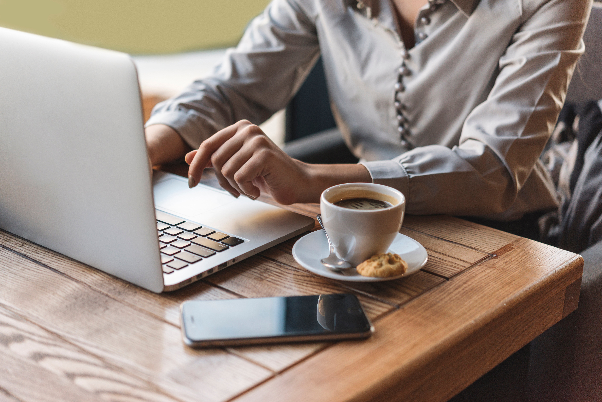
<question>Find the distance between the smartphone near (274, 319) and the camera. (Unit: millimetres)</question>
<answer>654mm.</answer>
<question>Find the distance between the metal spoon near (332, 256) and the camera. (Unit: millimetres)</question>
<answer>759mm.</answer>
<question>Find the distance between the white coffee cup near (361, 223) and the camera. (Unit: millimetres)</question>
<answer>709mm.</answer>
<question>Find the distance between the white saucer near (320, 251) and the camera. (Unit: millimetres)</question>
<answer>771mm.</answer>
